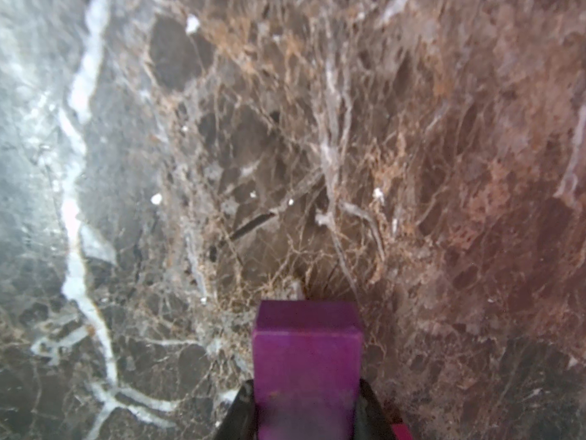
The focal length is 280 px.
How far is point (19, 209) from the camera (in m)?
0.084
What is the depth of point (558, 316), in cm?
12.5
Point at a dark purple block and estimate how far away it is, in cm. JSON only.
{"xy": [308, 335], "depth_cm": 7.5}
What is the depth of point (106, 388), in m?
0.108
